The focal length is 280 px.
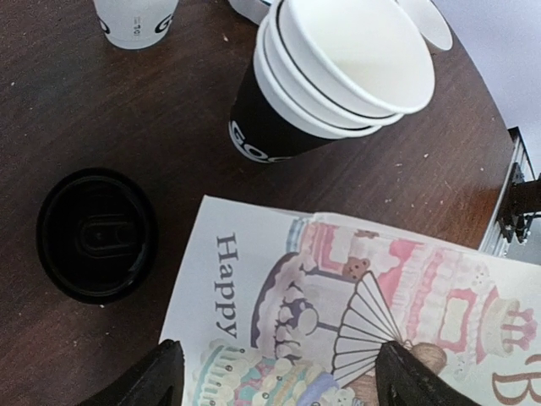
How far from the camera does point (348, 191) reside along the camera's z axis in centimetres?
26.9

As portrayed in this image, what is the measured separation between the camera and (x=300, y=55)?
0.333 feet

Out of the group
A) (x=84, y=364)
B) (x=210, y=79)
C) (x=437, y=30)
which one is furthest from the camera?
(x=437, y=30)

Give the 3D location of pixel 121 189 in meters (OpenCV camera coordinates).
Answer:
(-0.103, -0.014, 0.168)

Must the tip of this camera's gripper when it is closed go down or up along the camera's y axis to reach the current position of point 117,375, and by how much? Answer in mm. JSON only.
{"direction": "down", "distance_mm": 71}

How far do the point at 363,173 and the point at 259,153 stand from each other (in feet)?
0.405

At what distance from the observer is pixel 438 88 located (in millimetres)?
367

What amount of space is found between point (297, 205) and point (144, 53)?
19.0 cm

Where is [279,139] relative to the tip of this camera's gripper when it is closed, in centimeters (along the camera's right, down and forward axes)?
(0.0, -9.7, 7.7)

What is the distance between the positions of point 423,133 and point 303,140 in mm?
252

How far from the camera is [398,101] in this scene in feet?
0.362

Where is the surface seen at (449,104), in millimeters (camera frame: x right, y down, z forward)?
(272, -171, 376)

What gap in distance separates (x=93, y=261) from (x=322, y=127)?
0.560 feet

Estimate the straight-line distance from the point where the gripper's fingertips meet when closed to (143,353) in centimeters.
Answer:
14.4

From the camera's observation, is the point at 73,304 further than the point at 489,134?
No

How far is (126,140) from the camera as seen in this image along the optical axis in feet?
0.629

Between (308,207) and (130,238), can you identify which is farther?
(308,207)

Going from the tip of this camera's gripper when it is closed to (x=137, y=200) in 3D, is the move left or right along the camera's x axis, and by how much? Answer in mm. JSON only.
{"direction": "left", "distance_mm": 92}

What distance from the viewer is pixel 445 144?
1.157 feet

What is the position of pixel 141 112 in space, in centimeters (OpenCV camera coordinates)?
(-10.8, -7.9, 19.8)

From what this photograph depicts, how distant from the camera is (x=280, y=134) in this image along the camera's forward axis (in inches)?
6.35

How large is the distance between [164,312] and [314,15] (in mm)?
206

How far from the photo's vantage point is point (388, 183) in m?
0.293

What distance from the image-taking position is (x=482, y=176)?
39.5 centimetres

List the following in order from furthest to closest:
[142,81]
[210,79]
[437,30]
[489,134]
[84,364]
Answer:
[489,134]
[437,30]
[210,79]
[142,81]
[84,364]

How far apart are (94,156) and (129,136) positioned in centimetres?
3.2

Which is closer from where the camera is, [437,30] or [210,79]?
[210,79]
